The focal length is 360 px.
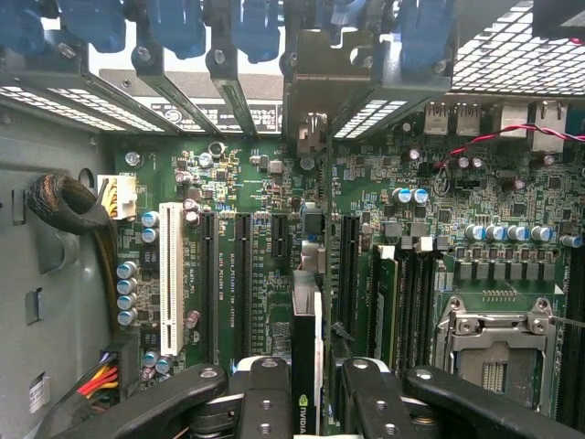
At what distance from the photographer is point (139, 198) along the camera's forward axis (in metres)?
0.207

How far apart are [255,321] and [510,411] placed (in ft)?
0.501

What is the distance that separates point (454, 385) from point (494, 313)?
0.491ft

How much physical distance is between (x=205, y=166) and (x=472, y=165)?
0.499 ft

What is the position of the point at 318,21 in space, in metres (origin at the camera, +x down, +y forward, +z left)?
(-0.052, 0.092, -0.007)

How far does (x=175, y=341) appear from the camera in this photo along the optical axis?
0.203 metres

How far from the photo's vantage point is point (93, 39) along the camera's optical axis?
0.292ft

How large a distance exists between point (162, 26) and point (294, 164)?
0.129 meters

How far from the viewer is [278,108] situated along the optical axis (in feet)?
0.683

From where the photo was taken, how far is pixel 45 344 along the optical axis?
0.159 m

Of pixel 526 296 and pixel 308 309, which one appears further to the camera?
pixel 526 296

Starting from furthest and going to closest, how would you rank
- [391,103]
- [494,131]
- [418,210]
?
[418,210]
[494,131]
[391,103]

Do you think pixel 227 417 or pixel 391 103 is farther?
pixel 391 103

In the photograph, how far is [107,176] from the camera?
0.606 feet

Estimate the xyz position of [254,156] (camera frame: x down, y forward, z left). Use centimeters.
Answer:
(-3.9, 20.8, 2.1)

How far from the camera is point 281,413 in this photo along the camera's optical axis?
0.082 m

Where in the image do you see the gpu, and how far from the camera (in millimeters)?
(304, 365), 125 millimeters

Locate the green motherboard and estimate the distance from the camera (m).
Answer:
(274, 183), 0.210 m

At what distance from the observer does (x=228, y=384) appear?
9.9 centimetres
